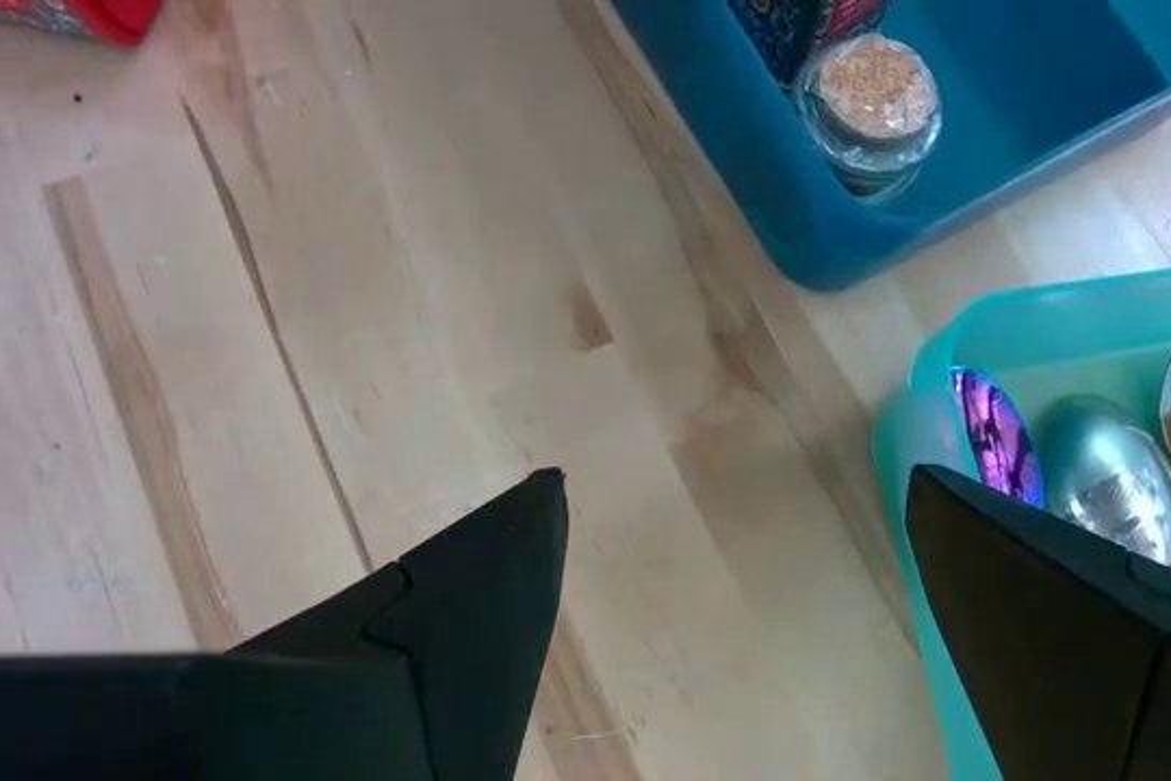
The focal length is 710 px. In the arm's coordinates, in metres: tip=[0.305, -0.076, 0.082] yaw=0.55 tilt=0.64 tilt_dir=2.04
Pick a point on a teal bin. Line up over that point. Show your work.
Teal bin: at (1104, 343)
Spot straight below the gripper: (705, 544)
Error right in the image ~ 0.123 m
Error up in the image ~ 0.059 m
Image right, in the arm's axes = (cos(yaw), sin(yaw)) = (cos(0.55), sin(0.55)) = (0.853, 0.523)
Image up, in the arm's axes = (-sin(yaw), cos(yaw)) = (-0.523, 0.853)
Move = error right * image right + error up * image up = 0.123 * (0.853, 0.523) + 0.059 * (-0.523, 0.853) = (0.074, 0.115) m
New position = tip + move = (0.305, -0.076) + (0.074, 0.115) = (0.379, 0.039) m
Distance to move = sqrt(0.074**2 + 0.115**2) = 0.137 m
Lined up to begin with (within 0.02 m)? 0.137 >= 0.02, so no
